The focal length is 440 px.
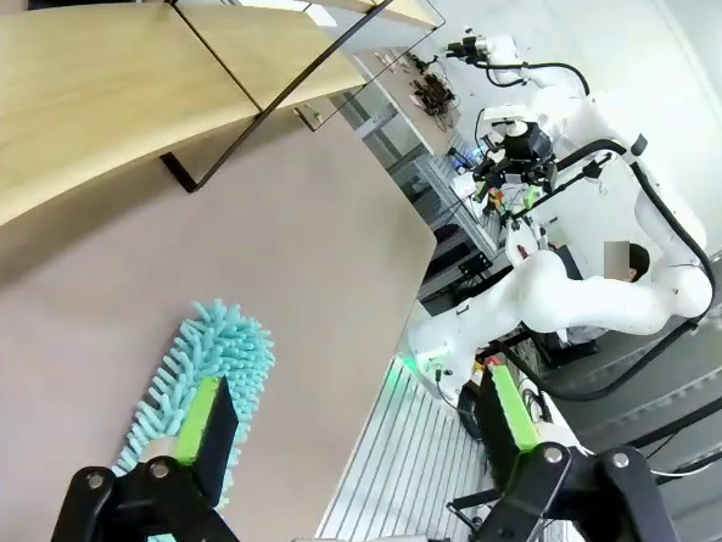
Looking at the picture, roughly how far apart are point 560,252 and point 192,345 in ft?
6.657

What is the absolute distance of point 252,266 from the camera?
593 millimetres

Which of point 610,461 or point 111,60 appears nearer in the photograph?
point 610,461

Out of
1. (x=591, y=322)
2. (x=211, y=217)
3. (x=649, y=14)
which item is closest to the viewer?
(x=211, y=217)

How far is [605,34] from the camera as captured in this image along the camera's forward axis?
2.630 metres

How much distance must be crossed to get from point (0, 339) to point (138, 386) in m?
0.145

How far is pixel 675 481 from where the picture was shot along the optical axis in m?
2.072

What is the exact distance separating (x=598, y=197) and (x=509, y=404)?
347.2 cm

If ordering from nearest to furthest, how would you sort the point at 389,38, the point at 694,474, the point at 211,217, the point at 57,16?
the point at 57,16
the point at 211,217
the point at 694,474
the point at 389,38

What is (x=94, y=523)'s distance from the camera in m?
0.070

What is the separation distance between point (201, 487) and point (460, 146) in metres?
2.618

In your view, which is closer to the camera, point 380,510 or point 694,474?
point 380,510

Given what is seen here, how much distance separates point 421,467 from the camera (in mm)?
866

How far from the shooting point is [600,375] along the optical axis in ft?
10.763

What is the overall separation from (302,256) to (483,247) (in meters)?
1.523

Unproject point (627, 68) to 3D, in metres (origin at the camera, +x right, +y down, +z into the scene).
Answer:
(2.026, -1.532, 2.687)

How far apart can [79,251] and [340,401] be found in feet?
1.263

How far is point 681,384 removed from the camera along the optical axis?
258.1cm

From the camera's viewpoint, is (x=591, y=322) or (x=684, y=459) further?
(x=684, y=459)

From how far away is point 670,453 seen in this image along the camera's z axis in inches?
88.63

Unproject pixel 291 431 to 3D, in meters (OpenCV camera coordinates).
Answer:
(-0.083, 0.194, 0.506)

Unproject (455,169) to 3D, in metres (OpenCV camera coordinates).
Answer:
(0.484, -0.514, 2.182)

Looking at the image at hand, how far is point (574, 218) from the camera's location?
3173 mm
